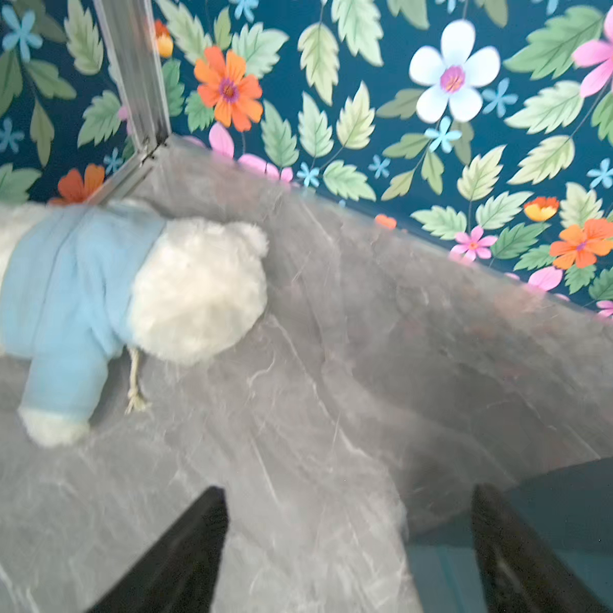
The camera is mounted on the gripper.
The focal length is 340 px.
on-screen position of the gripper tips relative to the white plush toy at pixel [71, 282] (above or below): below
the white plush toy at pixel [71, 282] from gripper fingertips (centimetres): 24.4
